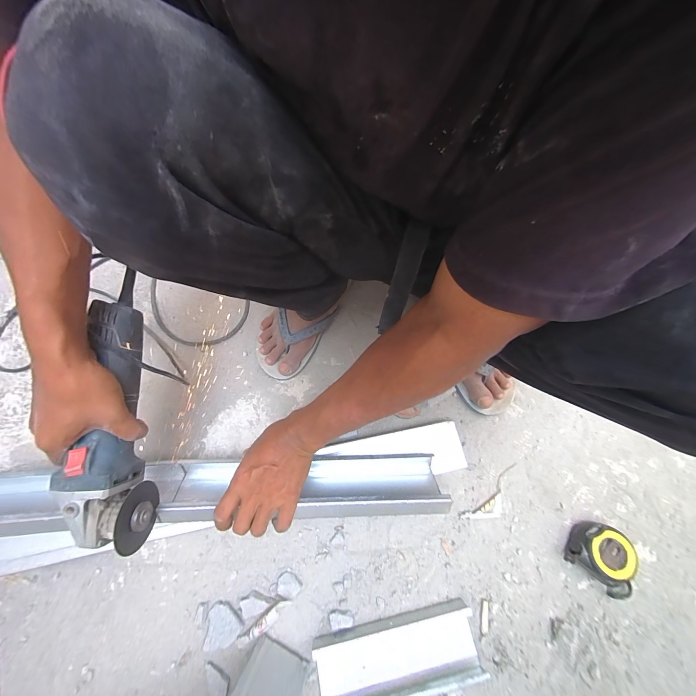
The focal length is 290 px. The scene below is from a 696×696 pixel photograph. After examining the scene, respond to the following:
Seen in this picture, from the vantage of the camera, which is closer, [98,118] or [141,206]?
[98,118]

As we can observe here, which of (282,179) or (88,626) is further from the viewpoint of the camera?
(88,626)

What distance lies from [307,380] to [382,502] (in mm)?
240

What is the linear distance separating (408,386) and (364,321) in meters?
0.32

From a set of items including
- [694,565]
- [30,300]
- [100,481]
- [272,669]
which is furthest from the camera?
[694,565]

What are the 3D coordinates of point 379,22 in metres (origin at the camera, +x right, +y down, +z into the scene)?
(0.014, -0.142, 0.128)

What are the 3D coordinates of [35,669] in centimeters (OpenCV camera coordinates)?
(-42.4, 43.7, 39.7)

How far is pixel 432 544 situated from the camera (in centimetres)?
44.6

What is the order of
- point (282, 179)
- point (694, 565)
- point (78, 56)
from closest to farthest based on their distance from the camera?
1. point (78, 56)
2. point (282, 179)
3. point (694, 565)

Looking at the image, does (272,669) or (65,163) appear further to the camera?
(272,669)

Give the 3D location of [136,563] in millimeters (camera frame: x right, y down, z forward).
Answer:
(-317, 322, 437)

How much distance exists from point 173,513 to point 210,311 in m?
0.34

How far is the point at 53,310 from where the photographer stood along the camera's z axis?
0.878 feet

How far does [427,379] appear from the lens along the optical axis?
0.24 meters

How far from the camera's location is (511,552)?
44.7 cm

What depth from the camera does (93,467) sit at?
1.015ft

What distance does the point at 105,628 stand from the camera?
1.349 feet

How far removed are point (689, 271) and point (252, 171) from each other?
237mm

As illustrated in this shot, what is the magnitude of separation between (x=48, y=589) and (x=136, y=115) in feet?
2.12

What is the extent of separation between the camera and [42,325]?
266 millimetres

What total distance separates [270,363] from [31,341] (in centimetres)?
29.7

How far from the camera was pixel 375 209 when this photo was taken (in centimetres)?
28.1

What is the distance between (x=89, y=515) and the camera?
0.31 m
